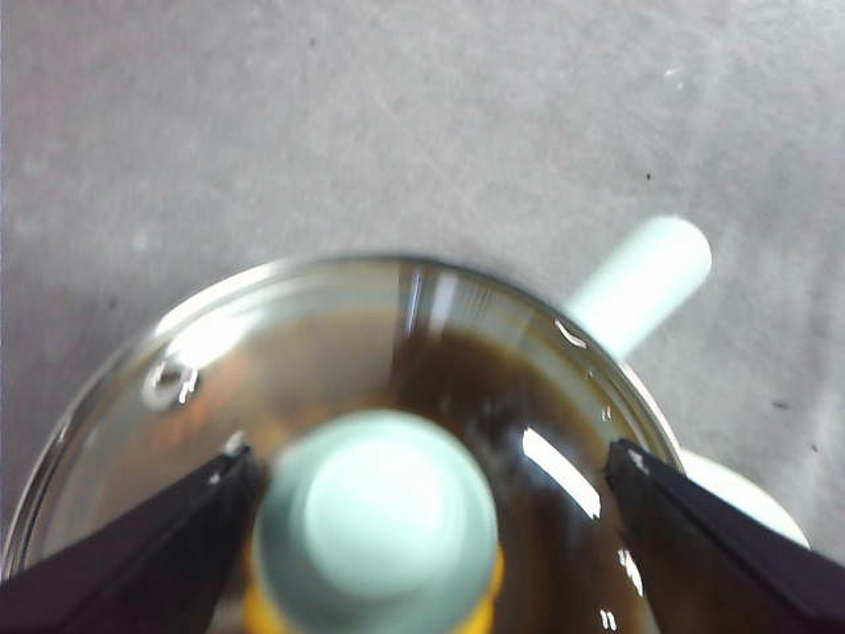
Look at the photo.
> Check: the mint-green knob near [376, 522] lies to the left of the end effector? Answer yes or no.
Yes.
